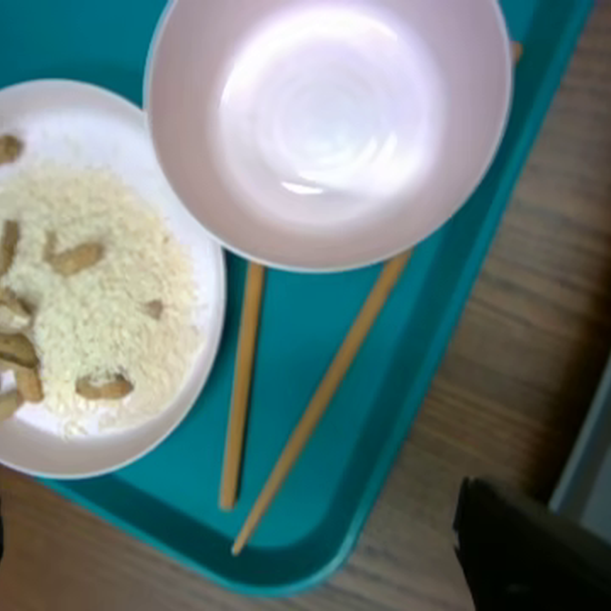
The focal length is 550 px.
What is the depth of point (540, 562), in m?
0.071
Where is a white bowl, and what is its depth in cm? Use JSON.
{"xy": [326, 102], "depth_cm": 22.7}
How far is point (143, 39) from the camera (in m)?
0.257
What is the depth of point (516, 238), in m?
0.214
